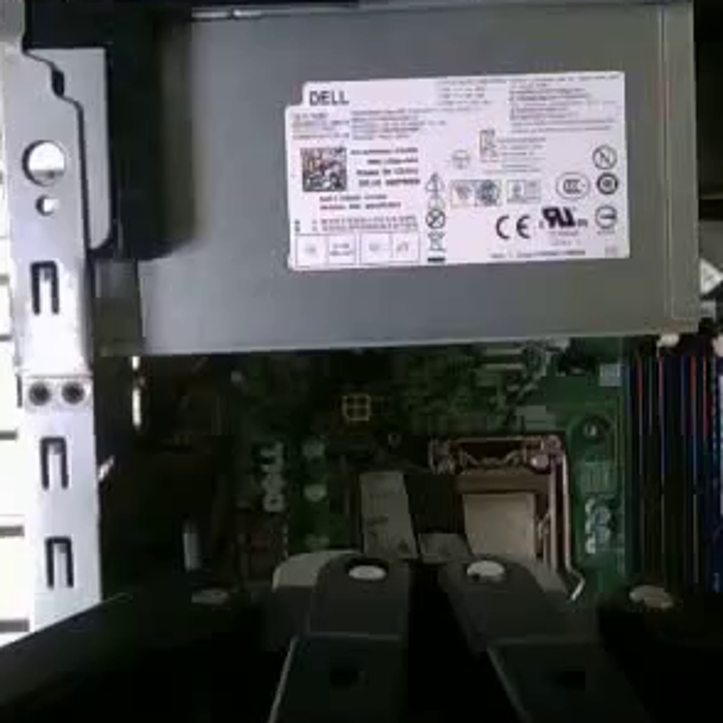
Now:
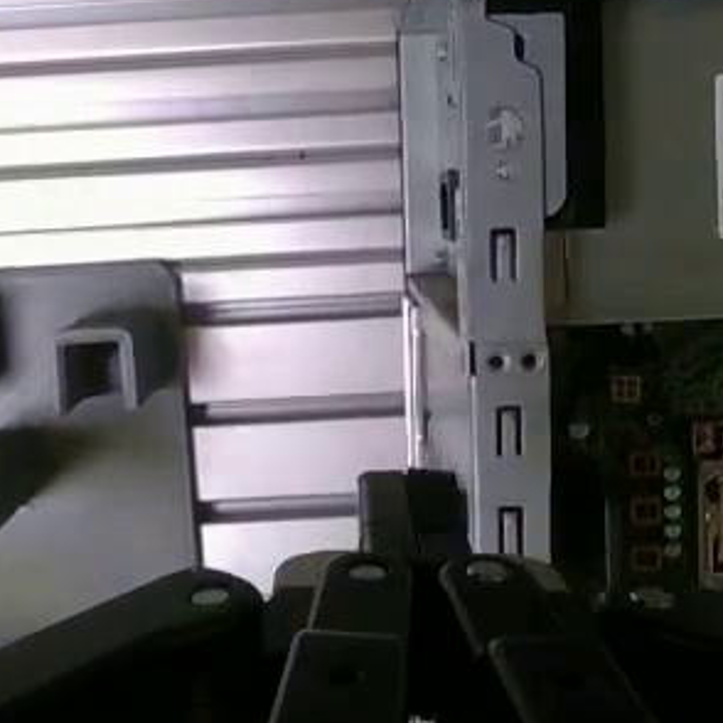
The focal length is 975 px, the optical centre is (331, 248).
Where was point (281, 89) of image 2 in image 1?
hidden
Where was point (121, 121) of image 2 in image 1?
out of view
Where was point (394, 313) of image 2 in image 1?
hidden
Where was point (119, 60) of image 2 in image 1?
out of view
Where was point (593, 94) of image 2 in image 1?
[137, 128]
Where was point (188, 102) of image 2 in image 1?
out of view
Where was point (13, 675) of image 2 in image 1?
on the gripper
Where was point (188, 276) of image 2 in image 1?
out of view
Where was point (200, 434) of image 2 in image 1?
out of view
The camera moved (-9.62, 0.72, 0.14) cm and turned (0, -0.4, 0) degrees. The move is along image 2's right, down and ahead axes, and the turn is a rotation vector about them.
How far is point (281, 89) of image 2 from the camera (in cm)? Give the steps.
In image 1: hidden, so can't triangulate
Depth: about 37.3 cm
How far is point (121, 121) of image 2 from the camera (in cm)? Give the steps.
In image 1: out of view, so can't triangulate
Depth: about 37.5 cm
